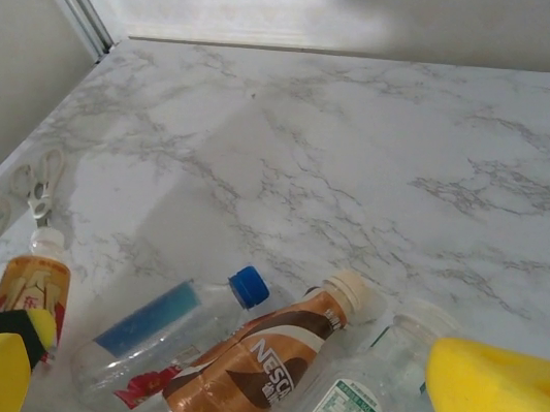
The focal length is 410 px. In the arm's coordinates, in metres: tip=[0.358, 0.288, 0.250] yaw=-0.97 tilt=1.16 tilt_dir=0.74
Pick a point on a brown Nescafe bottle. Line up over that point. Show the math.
Brown Nescafe bottle: at (265, 361)
Where the gripper would land: below the picture
Gap right in the picture: about -0.029 m
Gap up in the picture: about 0.059 m
Picture right, in the arm's axes = (cos(yaw), sin(yaw)) = (cos(-0.97), sin(-0.97)) = (0.565, -0.825)
Picture up, in the arm's axes = (-sin(yaw), cos(yaw)) = (0.825, 0.565)
Move = gap right * picture right + gap up * picture up = -0.029 * (0.565, -0.825) + 0.059 * (0.825, 0.565) = (0.032, 0.057) m
New position = tip + move = (0.358, 0.288) + (0.032, 0.057) = (0.390, 0.345) m
Distance to move = sqrt(0.032^2 + 0.057^2) = 0.065 m
Lined up before the move (within 0.02 m)? 0.065 >= 0.02, so no
